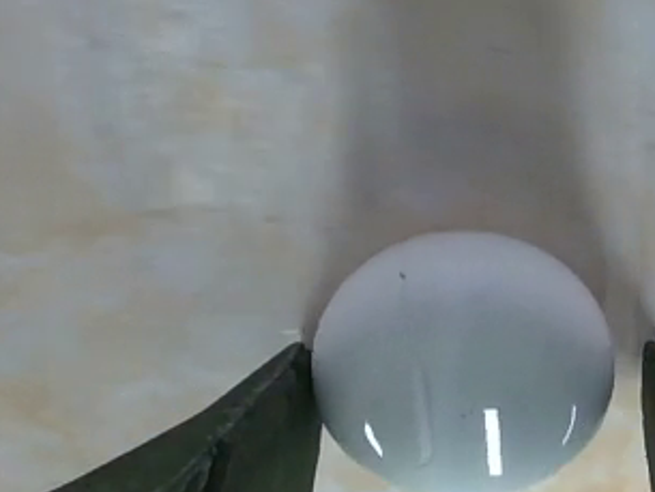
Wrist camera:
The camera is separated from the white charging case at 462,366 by 125 mm.
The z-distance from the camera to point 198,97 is 132 mm.
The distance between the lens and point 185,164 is 138 mm.
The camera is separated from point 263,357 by 156 mm.
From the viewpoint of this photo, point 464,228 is 136 mm away.
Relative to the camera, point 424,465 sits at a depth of 130 mm.
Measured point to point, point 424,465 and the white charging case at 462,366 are 18 mm apart.
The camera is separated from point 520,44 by 119 mm.
